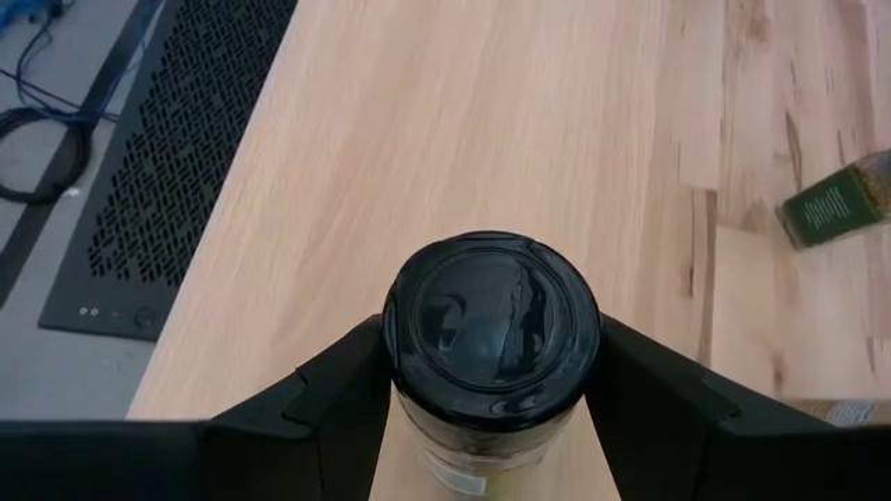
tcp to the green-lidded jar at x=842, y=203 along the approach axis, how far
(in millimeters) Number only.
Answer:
209
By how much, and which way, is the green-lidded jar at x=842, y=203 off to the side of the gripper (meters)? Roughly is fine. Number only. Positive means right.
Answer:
+0.26
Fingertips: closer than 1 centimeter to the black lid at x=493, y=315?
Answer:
No.
